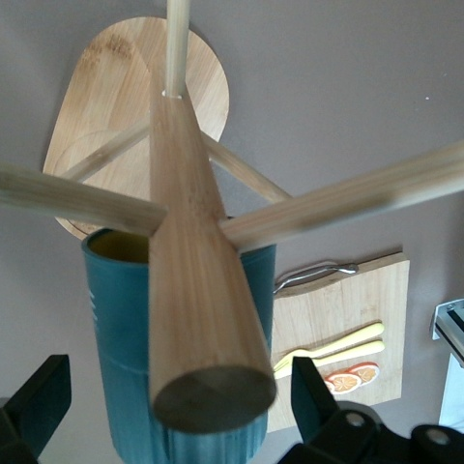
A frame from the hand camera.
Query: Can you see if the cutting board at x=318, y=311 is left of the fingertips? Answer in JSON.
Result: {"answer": false}
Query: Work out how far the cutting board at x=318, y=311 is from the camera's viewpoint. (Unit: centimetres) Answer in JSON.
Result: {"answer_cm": 47.7}
